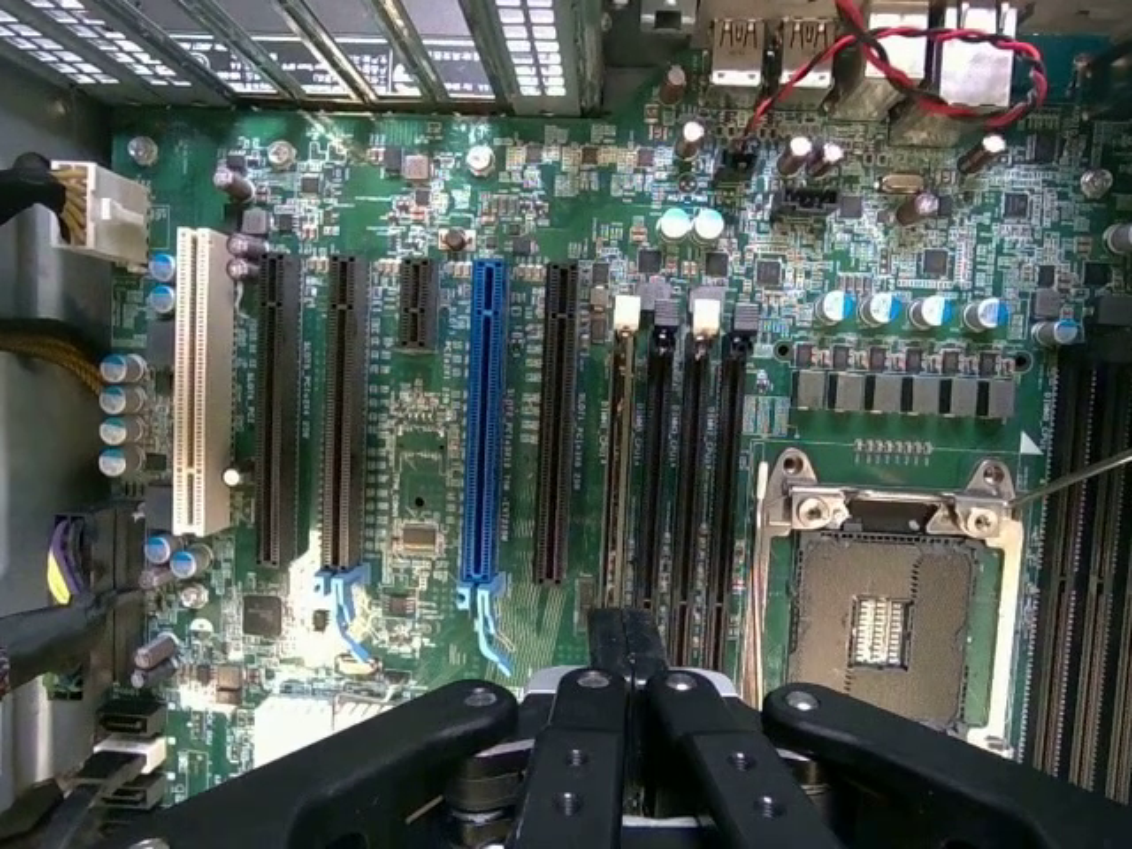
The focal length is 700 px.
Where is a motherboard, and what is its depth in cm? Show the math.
Location: (492, 379)
Opposite edges: (136, 442), (1055, 394)
Apparent size = sqrt((1055 - 136)^2 + (442 - 394)^2) = 920 px
Real size: about 26.4 cm
Distance = focal length * real size / apparent size = 700 * 26.4 / 920 = 20.1 cm
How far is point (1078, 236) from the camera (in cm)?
19.0
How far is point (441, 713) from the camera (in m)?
0.10
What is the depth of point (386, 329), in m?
0.20
